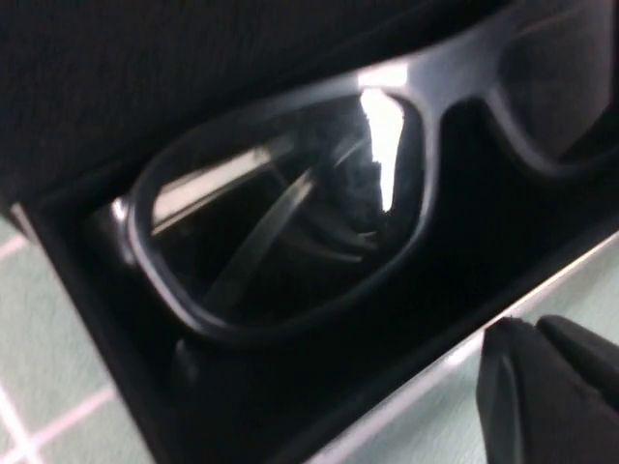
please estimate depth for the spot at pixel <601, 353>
96 mm
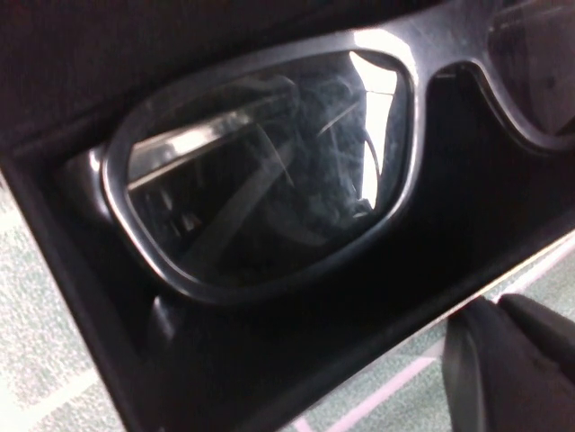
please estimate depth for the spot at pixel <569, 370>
83 mm
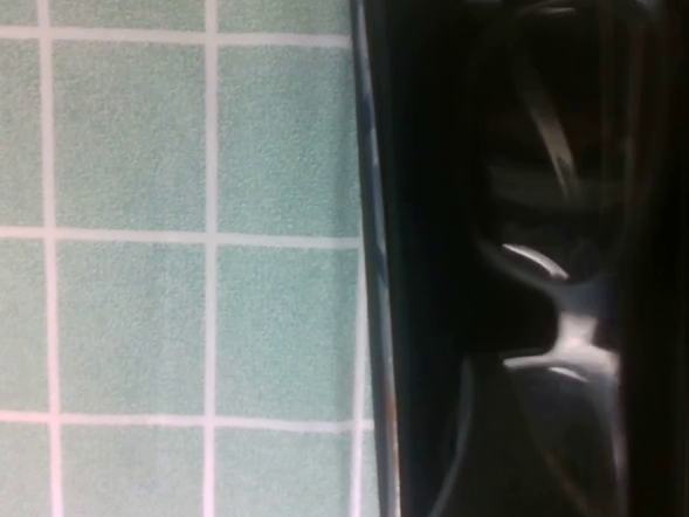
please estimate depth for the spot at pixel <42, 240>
182 mm
